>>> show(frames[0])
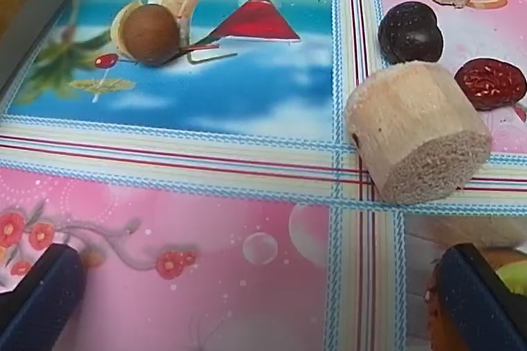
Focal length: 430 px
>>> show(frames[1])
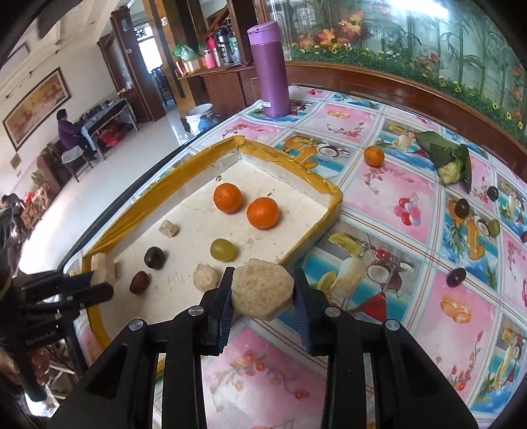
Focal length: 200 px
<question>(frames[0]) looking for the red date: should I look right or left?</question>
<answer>right</answer>
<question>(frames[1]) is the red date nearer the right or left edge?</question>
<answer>left</answer>
